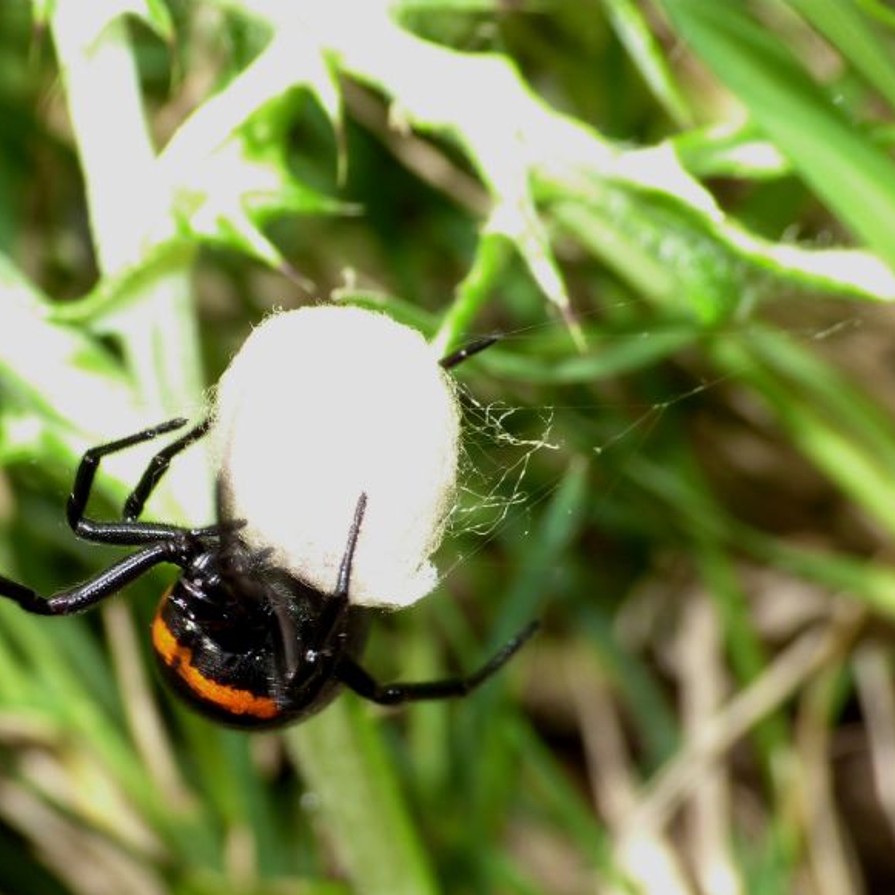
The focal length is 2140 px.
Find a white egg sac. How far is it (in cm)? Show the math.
Location: (339, 450)
Endpoints: (299, 311), (387, 604)
Apparent size = √((387 - 299)² + (604 - 311)²) = 306 px
Actual size ≈ 1.3 cm
Depth = focal length · actual size / apparent size = 2140 · 1.3 / 306 = 9.1 cm
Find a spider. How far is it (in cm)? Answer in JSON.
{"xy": [225, 601], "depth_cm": 11.2}
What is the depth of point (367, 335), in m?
0.09
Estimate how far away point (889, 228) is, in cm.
9.1
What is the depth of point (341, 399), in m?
0.09
